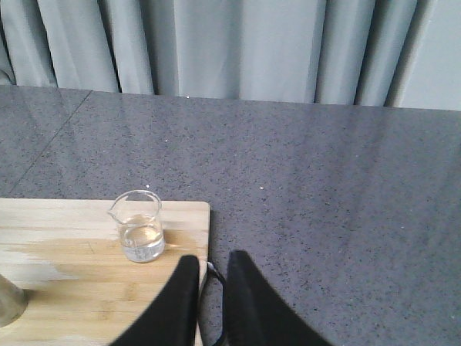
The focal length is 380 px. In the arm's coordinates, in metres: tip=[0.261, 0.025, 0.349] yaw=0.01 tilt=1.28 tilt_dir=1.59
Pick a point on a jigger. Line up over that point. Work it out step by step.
Jigger: at (2, 301)
Spot straight below the gripper: below the image
Offset right in the image ≈ -0.195 m
Offset up in the image ≈ 0.129 m
Image right, in the arm's axes = (cos(yaw), sin(yaw)) = (cos(0.01), sin(0.01)) = (1.000, 0.010)
Image up, in the arm's axes = (-sin(yaw), cos(yaw)) = (-0.010, 1.000)
Move = offset right × image right + offset up × image up = -0.195 × (1.000, 0.010) + 0.129 × (-0.010, 1.000) = (-0.196, 0.127) m
New position = tip + move = (0.261, 0.025) + (-0.196, 0.127) = (0.065, 0.152) m
Distance to move = √((-0.196)² + 0.127²) = 0.234 m
Lined up before moving (within 0.02 m)? 0.234 ≥ 0.02, so no
